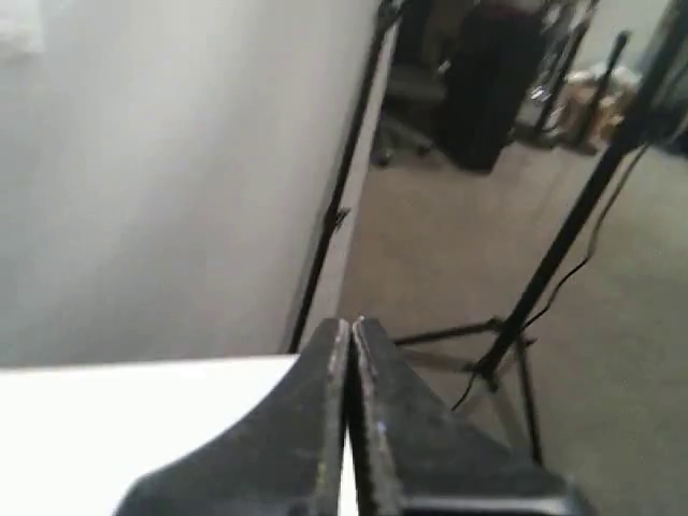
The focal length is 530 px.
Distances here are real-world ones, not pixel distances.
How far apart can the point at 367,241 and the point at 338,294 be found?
3.615 ft

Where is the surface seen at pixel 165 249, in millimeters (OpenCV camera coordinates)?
(-339, 24, 1010)

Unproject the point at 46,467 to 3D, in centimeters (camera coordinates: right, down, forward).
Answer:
(-25.5, 19.7, 45.9)

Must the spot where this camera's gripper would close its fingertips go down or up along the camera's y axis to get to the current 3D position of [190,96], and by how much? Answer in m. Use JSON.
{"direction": "up", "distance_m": 0.263}

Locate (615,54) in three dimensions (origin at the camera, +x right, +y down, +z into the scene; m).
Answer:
(1.787, -1.203, 3.515)

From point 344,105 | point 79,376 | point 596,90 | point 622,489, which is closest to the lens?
point 79,376

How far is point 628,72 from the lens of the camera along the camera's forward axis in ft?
11.568

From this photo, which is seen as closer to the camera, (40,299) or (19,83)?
(19,83)

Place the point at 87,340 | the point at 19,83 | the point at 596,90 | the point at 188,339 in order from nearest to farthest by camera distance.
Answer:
1. the point at 19,83
2. the point at 87,340
3. the point at 188,339
4. the point at 596,90

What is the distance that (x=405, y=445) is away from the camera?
0.066m

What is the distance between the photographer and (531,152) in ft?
13.018

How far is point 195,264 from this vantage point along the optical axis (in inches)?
41.41

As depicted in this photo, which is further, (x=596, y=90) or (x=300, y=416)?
(x=596, y=90)

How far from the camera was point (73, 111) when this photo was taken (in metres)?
0.824

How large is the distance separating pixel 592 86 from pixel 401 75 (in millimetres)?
1375

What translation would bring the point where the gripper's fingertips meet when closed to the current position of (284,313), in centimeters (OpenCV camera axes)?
(-13.8, 14.3, 110.5)

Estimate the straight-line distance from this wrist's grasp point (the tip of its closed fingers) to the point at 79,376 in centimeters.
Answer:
51.1

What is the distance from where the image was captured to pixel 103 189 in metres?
0.906

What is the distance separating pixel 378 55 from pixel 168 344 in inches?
29.19

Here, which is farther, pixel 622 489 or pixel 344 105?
pixel 622 489

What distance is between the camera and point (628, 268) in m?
2.697

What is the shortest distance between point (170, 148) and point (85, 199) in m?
0.167

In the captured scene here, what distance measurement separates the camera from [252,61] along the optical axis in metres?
0.868

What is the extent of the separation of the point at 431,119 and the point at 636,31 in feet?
4.600

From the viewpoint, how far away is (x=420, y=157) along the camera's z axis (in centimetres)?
340.5

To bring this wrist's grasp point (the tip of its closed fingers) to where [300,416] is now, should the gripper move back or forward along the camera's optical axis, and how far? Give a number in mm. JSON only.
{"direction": "back", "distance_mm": 46}

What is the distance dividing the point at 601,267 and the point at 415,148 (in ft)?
4.560
